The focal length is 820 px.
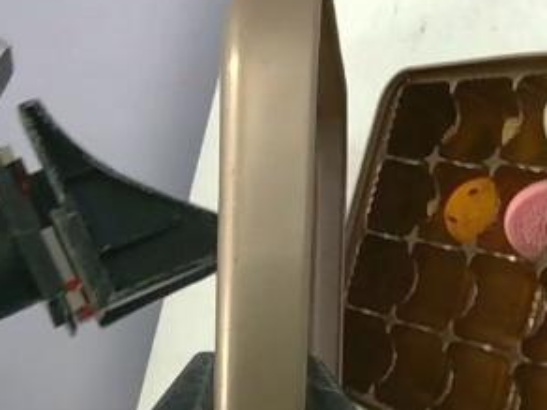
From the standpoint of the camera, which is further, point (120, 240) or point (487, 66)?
point (487, 66)

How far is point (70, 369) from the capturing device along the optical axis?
2.533ft

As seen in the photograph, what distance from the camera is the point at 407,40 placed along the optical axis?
0.554 meters

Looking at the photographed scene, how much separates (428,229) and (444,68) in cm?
8.4

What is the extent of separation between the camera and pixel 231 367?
0.345 ft

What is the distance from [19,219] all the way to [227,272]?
0.298 metres

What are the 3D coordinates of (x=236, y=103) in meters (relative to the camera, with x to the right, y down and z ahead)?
(-0.005, -0.013, 0.110)

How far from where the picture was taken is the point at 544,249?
0.355 meters

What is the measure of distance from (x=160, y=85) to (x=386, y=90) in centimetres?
39.8

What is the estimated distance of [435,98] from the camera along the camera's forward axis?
0.445 metres

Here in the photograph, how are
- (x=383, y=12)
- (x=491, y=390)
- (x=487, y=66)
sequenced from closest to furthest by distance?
(x=491, y=390), (x=487, y=66), (x=383, y=12)

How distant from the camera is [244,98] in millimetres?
110

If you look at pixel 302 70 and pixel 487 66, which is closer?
pixel 302 70

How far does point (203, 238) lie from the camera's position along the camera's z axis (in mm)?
390

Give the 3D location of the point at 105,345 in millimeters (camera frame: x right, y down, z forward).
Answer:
(-165, 138, 790)

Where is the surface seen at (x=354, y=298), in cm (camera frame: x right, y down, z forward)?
(4.6, 5.4, 46.4)

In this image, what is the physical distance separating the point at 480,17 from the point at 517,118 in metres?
0.108

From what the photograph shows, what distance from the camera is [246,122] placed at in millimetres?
109

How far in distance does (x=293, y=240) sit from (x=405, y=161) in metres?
0.353

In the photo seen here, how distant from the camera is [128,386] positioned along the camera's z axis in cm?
80.1

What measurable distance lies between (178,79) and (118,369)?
0.295m

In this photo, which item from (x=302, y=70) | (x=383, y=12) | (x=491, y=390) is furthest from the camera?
(x=383, y=12)
